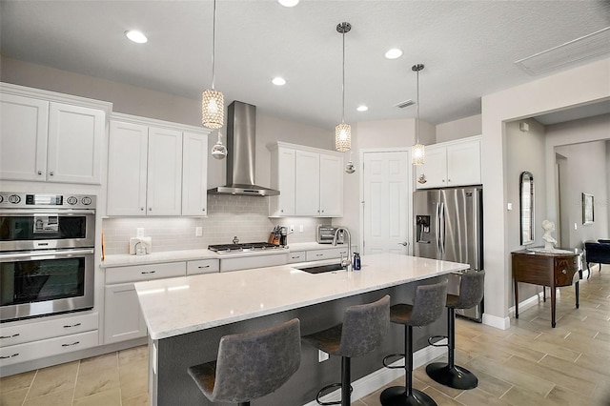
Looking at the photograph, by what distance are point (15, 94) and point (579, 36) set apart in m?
4.94

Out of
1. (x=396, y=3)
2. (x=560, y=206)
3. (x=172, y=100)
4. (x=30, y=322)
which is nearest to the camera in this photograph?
(x=396, y=3)

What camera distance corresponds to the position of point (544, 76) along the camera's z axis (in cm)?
332

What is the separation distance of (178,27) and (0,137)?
1771 mm

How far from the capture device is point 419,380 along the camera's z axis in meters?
2.51

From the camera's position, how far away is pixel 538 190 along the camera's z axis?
4.70 m

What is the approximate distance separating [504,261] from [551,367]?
50.6 inches

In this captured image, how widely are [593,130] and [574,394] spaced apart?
164 inches

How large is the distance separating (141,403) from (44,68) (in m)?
3.43

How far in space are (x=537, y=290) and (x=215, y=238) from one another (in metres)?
5.01

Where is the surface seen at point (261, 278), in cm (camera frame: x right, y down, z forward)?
(-32, 56, 218)

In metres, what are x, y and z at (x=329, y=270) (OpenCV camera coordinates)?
(0.23, 0.63, 2.77)

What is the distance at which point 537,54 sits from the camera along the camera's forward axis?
9.41 ft

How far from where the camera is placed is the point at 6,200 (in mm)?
2471

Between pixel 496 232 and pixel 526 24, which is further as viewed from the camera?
pixel 496 232

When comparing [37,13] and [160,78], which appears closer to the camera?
[37,13]

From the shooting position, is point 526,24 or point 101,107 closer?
point 526,24

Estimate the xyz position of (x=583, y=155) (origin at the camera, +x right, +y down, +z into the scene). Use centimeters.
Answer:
(605, -102, 637)

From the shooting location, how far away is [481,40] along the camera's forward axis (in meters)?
2.64

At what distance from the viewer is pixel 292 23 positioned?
2418mm

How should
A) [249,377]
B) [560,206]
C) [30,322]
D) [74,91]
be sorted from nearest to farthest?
[249,377] < [30,322] < [74,91] < [560,206]

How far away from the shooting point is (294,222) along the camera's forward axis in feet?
16.2

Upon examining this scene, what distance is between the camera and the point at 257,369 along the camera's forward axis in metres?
1.25
